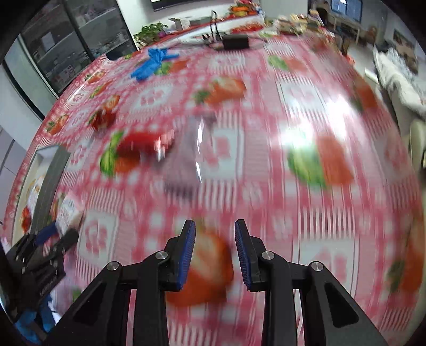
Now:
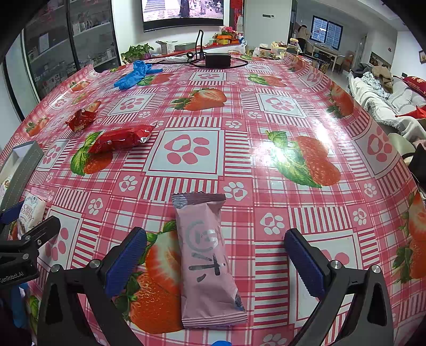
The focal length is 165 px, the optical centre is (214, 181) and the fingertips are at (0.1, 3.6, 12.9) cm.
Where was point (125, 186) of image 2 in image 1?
[155, 188]
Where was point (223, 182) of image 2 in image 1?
[242, 184]
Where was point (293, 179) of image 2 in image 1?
[306, 182]
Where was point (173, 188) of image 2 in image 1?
[197, 190]
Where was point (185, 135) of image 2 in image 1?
[207, 134]
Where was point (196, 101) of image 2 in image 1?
[216, 94]
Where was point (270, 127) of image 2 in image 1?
[290, 123]
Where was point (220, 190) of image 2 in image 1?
[238, 192]
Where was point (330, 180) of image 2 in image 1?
[342, 182]
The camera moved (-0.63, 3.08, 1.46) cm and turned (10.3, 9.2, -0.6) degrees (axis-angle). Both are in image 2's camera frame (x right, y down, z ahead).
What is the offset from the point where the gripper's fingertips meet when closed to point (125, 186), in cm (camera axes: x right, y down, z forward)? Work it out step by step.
Same point in image 1: (155, 188)
Lens distortion: noticeable, but triangulation still works here
Corrected for the turn = (155, 188) rotated by (-10.3, -9.2, 0.6) degrees = (121, 219)
Shift in y = 219 - 186 = 33 px
Pixels from centre = 219 - 181 = 38 px
Depth = (focal length * move down - pixels from centre * move ahead) / shift = (165 * 3.08 - 38 * 1.46) / 33 = (508.2 - 55.48) / 33 = 452.72 / 33 = 13.7 cm
Right of the camera ~ -8.2 cm
Down from the camera ~ 0.5 cm
Offset = (right, down, depth) - fingertips = (-8.2, 0.5, 13.7) - (0.1, 3.6, 12.9) = (-8.3, -3.1, 0.8) cm
If I closed now, would that point be between the fingertips? no
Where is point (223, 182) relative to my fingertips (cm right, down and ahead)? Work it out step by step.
Same point in image 1: (242, 184)
Lens distortion: small
Corrected for the turn = (242, 184) rotated by (-10.3, -9.2, 0.6) degrees = (215, 214)
Shift in y = 214 - 182 = 32 px
Pixels from centre = 214 - 181 = 33 px
Depth = (focal length * move down - pixels from centre * move ahead) / shift = (165 * 3.08 - 33 * 1.46) / 32 = (508.2 - 48.18) / 32 = 460.02 / 32 = 14.4 cm
Right of the camera = (x - centre x) * depth / focal length = (223 - 214) * 14.4 / 165 = 0.8 cm
Down from the camera = (y - centre y) * depth / focal length = (182 - 181) * 14.4 / 165 = 0.1 cm
Offset = (right, down, depth) - fingertips = (0.8, 0.1, 14.4) - (0.1, 3.6, 12.9) = (0.7, -3.5, 1.5) cm
If I closed now, would that point be between the fingertips? no
